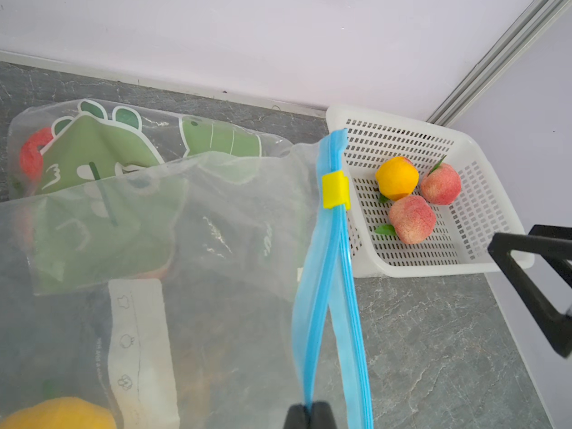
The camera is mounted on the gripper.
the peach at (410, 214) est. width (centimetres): 7
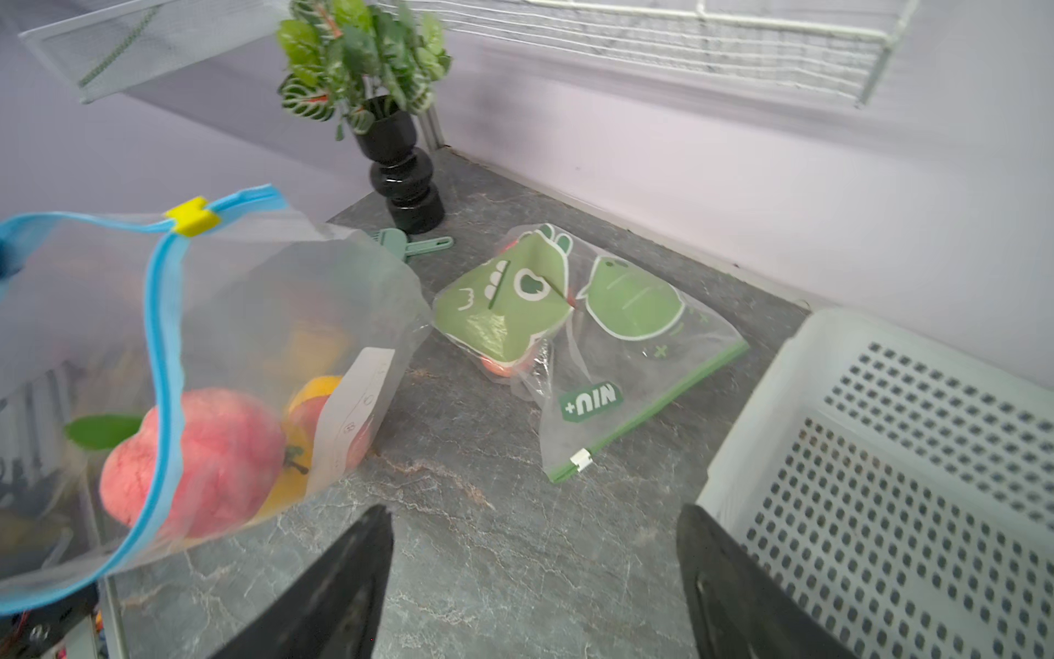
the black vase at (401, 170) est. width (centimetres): 10
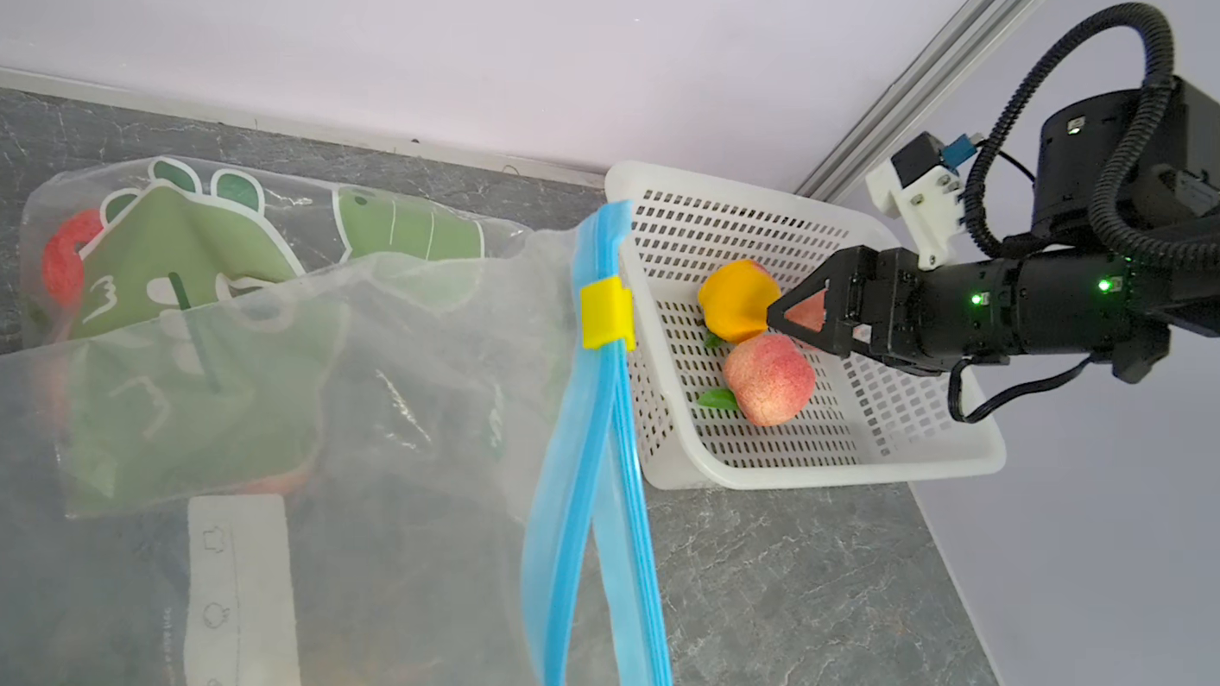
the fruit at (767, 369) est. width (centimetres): 7
